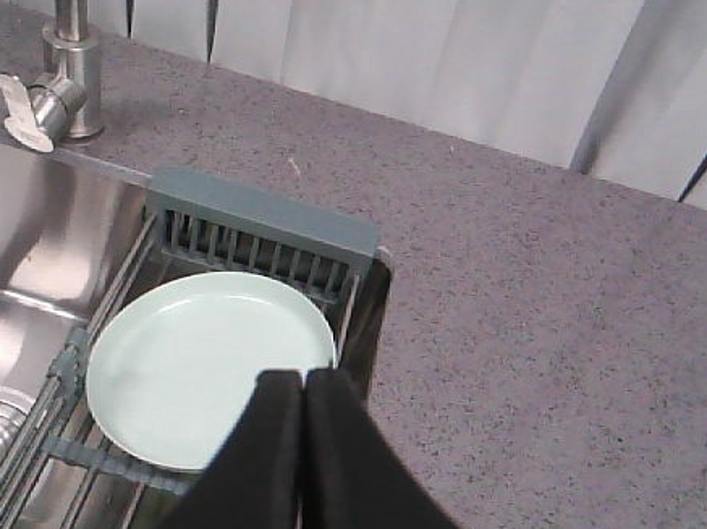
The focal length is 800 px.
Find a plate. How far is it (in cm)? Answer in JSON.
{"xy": [175, 364], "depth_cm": 61.0}
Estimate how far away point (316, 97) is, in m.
0.770
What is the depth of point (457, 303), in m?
0.620
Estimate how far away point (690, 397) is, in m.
0.594
